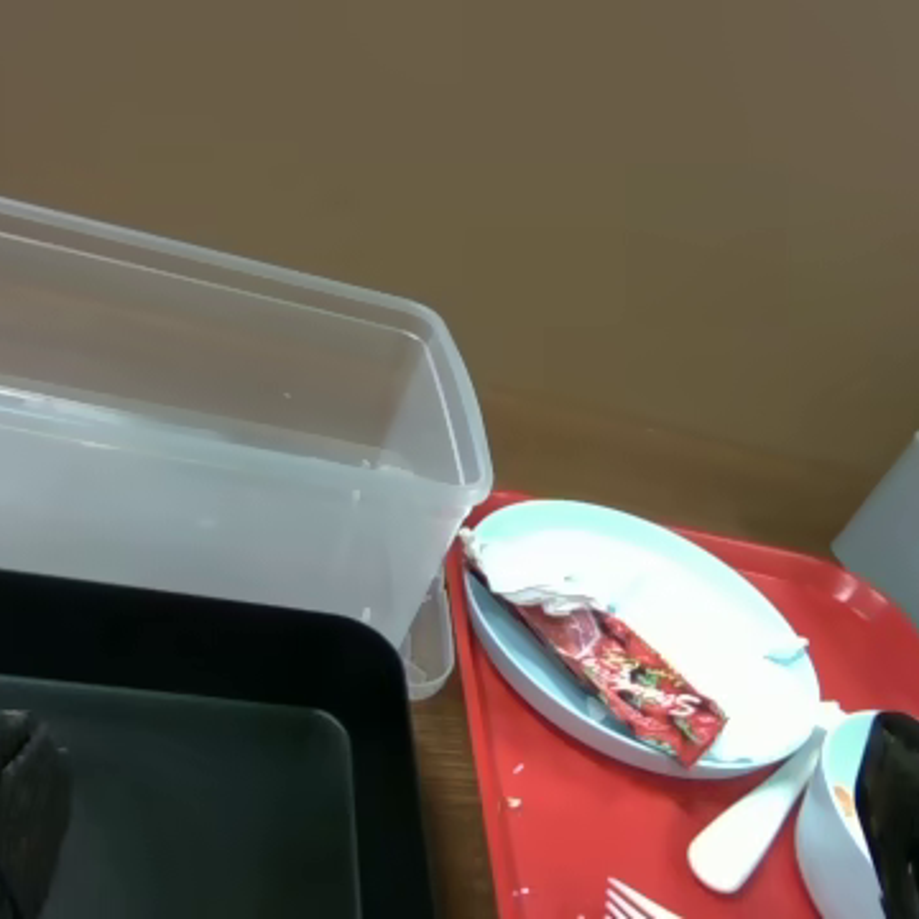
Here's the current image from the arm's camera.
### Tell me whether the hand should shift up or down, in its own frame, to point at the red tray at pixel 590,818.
down

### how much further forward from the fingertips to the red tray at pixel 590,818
153 millimetres

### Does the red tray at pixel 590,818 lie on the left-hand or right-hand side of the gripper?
right

